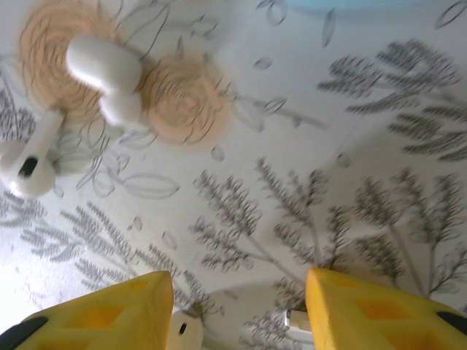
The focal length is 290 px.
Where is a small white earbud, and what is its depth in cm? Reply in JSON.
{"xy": [99, 63], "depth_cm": 7.9}
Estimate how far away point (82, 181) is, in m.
0.105
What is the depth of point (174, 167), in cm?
9.5
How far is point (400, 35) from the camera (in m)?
0.072
